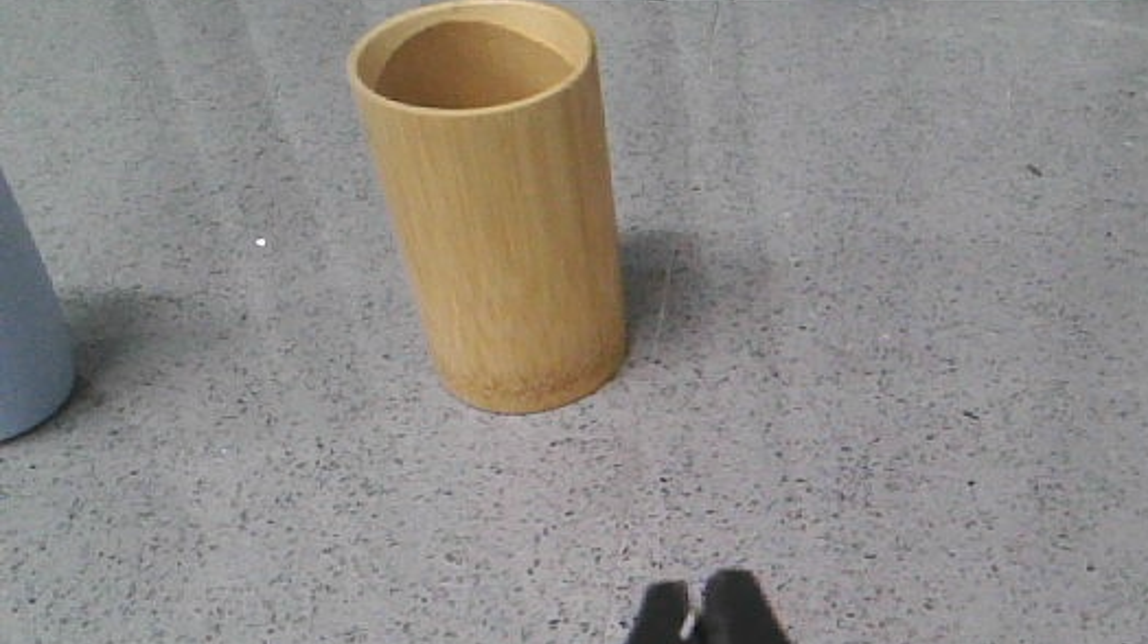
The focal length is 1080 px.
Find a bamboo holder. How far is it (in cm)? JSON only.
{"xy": [474, 115], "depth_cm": 32.1}
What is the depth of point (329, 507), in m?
0.380
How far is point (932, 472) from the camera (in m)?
0.383
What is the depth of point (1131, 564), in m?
0.351
